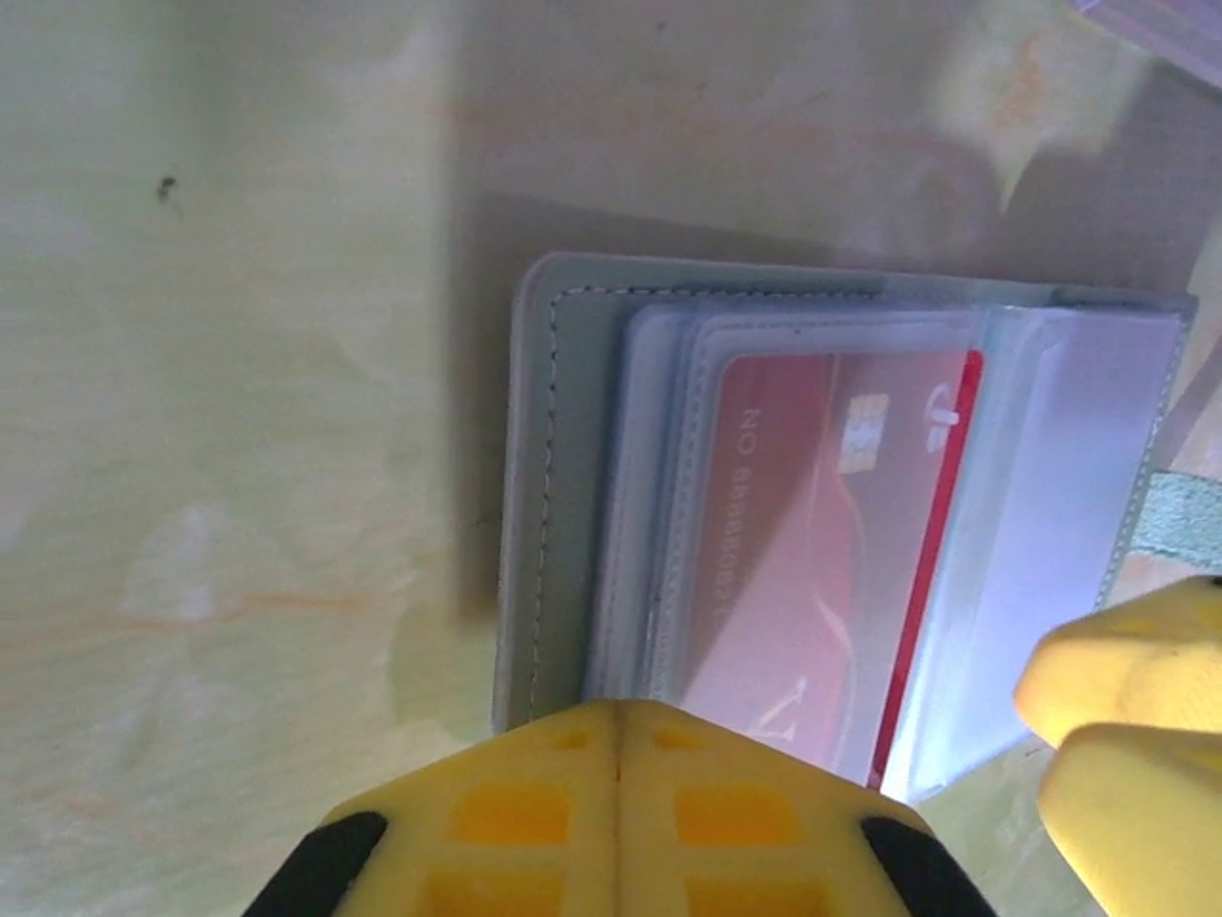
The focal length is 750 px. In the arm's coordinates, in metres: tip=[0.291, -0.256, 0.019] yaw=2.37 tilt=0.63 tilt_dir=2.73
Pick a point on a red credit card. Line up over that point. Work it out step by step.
Red credit card: pixel (821, 554)
Spot straight below the gripper: (619, 692)
Error right in the image ≈ 0.031 m
Error up in the image ≈ 0.012 m
Image right, in the arm's axes = (cos(yaw), sin(yaw)) = (cos(2.37), sin(2.37)) = (-0.717, 0.697)
Image up, in the arm's axes = (-sin(yaw), cos(yaw)) = (-0.697, -0.717)
Move = error right × image right + error up × image up = 0.031 × (-0.717, 0.697) + 0.012 × (-0.697, -0.717) = (-0.031, 0.013) m
Goal = tip + move = (0.291, -0.256) + (-0.031, 0.013) = (0.260, -0.243) m
Distance to move = √((-0.031)² + 0.013²) = 0.034 m
Lined up before the move (within 0.02 m)? 0.034 ≥ 0.02, so no
